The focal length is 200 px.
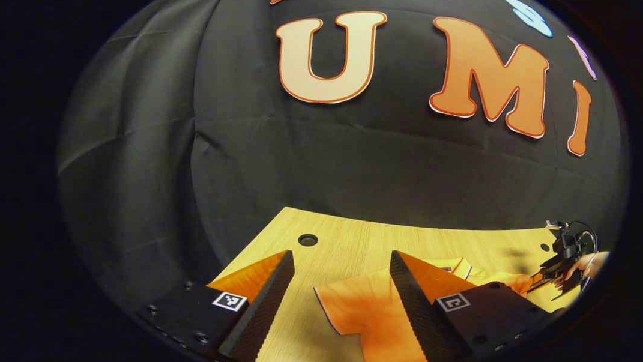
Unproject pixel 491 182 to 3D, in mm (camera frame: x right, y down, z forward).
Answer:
(479, 10, 388)

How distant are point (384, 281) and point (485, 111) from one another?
521mm

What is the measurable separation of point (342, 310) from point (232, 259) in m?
0.582

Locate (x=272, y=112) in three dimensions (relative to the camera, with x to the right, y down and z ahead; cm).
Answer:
(-14.8, -22.6, 52.2)

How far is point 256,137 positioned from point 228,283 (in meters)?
0.527

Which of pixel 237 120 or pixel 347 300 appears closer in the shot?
pixel 347 300

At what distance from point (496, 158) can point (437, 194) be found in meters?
0.215

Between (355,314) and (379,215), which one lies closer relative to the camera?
(355,314)

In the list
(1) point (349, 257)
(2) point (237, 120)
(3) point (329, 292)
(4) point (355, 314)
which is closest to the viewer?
(4) point (355, 314)

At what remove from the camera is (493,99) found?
28.1cm

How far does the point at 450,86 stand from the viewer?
320mm

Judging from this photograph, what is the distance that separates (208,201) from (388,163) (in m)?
0.614

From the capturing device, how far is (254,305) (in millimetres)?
75

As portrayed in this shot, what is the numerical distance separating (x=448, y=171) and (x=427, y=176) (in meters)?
0.066

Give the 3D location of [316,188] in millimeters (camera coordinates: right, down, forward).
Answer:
(-16, 26, 607)

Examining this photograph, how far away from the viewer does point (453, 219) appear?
49.9 centimetres

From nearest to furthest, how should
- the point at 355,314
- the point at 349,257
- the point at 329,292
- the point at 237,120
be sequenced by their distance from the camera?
the point at 355,314
the point at 329,292
the point at 349,257
the point at 237,120

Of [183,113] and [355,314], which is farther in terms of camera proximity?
[183,113]

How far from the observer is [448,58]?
0.929 feet

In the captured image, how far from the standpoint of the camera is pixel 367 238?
51.2 centimetres

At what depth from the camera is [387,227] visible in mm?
555

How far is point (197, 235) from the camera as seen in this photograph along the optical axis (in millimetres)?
593

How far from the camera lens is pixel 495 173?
1.221 feet
